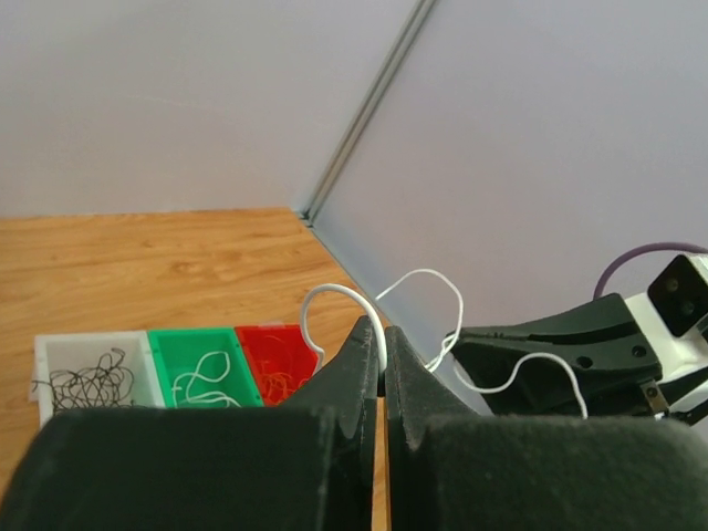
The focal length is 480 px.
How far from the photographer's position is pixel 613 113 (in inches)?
30.52

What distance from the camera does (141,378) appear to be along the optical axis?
1.997 feet

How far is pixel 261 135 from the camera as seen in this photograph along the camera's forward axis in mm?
974

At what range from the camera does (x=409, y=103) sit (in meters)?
1.03

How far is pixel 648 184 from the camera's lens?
75.1 cm

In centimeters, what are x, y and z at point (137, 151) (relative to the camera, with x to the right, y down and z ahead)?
(-36.3, -19.3, 82.6)

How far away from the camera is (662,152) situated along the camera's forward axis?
0.73m

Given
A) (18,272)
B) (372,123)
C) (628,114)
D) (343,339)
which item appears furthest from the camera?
(372,123)

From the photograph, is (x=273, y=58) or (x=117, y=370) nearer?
(x=117, y=370)

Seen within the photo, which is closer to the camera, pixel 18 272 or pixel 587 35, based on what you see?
pixel 18 272

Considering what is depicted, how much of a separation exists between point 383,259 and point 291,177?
287mm

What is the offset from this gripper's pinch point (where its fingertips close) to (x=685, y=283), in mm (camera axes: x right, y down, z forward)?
(190, -9, 124)

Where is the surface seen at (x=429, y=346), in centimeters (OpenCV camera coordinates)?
(17.3, 18.5, 107.6)

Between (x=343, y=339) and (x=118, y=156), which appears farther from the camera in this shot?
(x=343, y=339)

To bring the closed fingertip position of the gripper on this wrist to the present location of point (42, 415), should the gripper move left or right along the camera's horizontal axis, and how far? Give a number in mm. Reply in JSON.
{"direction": "left", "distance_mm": 325}

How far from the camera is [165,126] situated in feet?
2.71

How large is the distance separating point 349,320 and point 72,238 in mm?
509

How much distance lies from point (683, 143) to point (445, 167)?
1.413ft

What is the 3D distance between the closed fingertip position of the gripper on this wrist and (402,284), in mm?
965

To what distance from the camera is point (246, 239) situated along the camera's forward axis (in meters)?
1.02

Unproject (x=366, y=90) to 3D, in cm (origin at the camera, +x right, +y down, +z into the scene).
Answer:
(3.0, -39.1, 107.0)

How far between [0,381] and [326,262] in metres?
0.64

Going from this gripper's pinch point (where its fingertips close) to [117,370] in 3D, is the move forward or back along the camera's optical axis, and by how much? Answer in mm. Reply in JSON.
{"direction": "forward", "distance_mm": 480}

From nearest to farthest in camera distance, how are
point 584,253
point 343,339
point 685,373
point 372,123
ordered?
point 685,373
point 584,253
point 343,339
point 372,123

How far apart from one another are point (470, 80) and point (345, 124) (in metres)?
0.31

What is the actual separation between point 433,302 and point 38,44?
2.642 feet

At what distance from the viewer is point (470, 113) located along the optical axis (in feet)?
3.10
